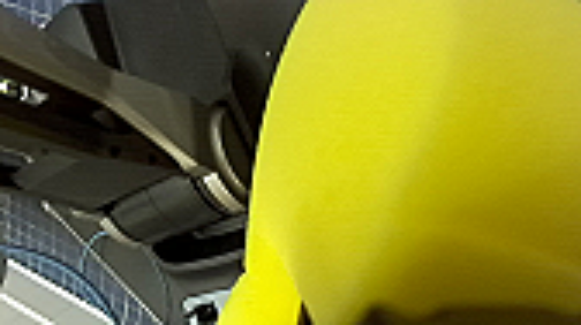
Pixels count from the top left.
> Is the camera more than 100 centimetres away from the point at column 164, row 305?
No
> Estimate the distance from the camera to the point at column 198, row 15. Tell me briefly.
Maybe 39.6 centimetres.
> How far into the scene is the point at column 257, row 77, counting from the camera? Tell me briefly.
33.3 centimetres from the camera.
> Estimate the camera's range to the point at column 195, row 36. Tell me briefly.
Somewhere near 40.0 centimetres.
